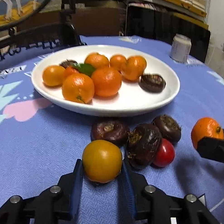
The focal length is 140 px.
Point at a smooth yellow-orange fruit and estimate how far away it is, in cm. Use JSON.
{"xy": [102, 160], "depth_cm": 10.4}
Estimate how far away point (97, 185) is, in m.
0.12
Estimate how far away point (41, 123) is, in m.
0.17
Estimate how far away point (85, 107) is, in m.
0.14
